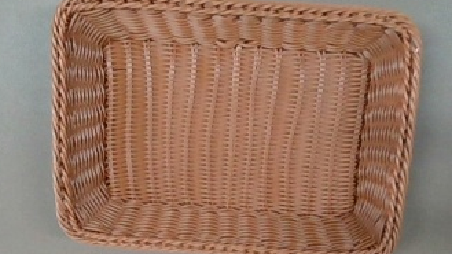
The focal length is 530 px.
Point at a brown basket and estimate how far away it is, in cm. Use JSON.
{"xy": [224, 127], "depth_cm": 56.8}
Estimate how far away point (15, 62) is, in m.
0.56
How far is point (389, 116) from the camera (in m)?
0.52
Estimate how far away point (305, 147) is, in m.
0.57
